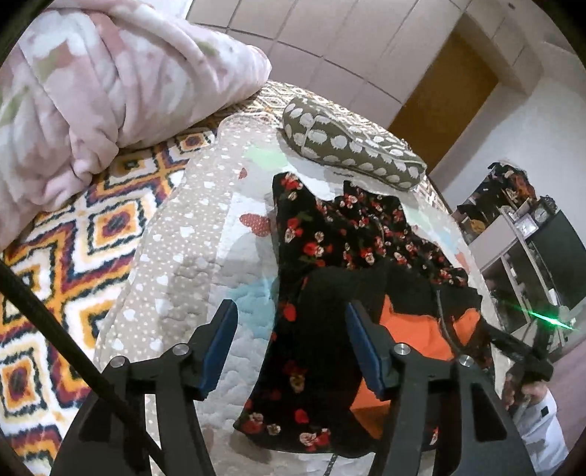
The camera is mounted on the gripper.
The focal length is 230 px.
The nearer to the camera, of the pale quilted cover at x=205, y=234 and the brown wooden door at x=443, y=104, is the pale quilted cover.
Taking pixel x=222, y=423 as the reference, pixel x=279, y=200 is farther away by 11.6 centimetres.
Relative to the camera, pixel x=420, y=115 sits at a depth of 229.0 centimetres.
